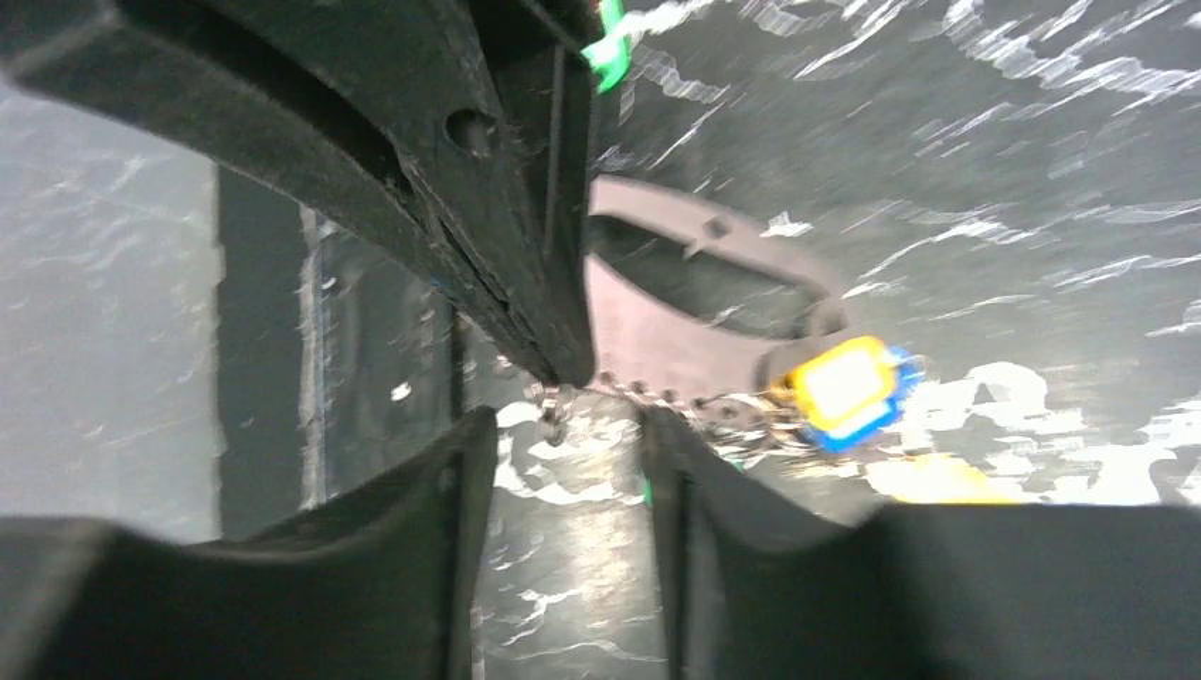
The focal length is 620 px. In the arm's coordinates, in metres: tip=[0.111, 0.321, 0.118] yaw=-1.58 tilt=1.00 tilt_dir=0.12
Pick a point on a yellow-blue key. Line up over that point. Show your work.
Yellow-blue key: at (843, 390)
Where the gripper would land: (628, 418)
Gap right in the picture ≈ 0.075 m
Gap up in the picture ≈ 0.008 m
Picture right, in the arm's axes = (cos(yaw), sin(yaw)) = (cos(-1.58), sin(-1.58)) = (-0.009, -1.000)
Picture up, in the arm's axes = (-sin(yaw), cos(yaw)) = (1.000, -0.009)
Move = gap right × picture right + gap up × picture up = 0.075 × (-0.009, -1.000) + 0.008 × (1.000, -0.009) = (0.007, -0.075) m
New position = tip + move = (0.111, 0.321) + (0.007, -0.075) = (0.118, 0.246) m
Distance to move = √(0.007² + (-0.075)²) = 0.075 m
Lined up before the move (within 0.02 m)? 0.075 ≥ 0.02, so no
